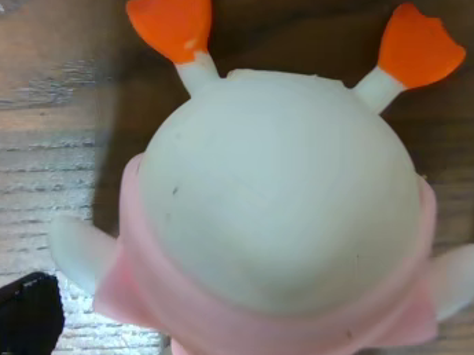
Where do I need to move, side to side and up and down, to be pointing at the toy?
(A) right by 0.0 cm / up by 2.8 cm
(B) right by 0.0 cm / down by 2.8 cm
(A)
